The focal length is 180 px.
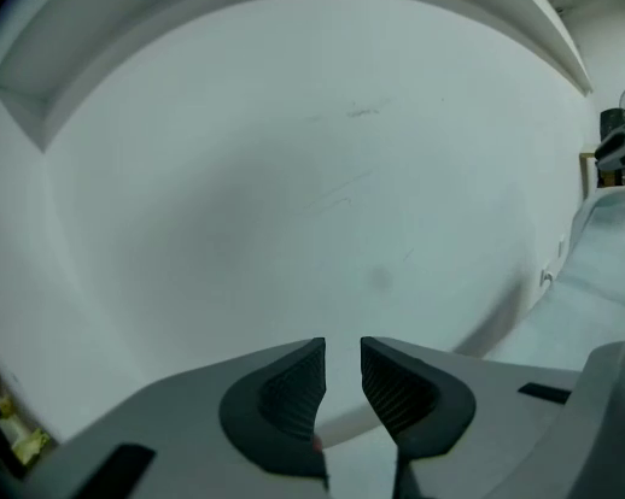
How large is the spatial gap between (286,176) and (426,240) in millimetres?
243

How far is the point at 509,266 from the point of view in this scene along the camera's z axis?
1.046 ft

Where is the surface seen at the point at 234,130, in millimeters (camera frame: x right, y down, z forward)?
(-104, -151, 206)

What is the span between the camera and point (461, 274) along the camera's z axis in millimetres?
296

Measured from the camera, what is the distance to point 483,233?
0.935 ft

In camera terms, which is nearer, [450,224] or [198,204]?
[198,204]

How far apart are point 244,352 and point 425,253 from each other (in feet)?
1.138

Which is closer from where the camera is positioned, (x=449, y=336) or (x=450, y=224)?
(x=450, y=224)

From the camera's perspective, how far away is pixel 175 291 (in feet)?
0.788

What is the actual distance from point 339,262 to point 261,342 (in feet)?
0.590

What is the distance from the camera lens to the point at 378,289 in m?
0.277

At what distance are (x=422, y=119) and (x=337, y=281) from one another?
0.980 feet

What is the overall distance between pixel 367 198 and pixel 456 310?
32.5 centimetres

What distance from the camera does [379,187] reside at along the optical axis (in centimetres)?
24.2

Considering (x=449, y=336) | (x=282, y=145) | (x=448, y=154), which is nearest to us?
(x=282, y=145)

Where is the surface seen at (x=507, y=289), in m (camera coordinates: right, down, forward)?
(0.547, 0.119, 0.337)

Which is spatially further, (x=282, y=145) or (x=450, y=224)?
(x=450, y=224)

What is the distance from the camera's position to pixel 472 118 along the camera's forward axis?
229 mm

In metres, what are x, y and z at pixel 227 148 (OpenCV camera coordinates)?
(-0.112, -0.127, 0.211)

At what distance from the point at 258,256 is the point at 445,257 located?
0.320m

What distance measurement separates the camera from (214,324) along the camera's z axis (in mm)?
258

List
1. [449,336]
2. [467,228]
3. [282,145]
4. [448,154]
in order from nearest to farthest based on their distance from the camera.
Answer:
[282,145] → [448,154] → [467,228] → [449,336]

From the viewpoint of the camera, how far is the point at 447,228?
270 mm
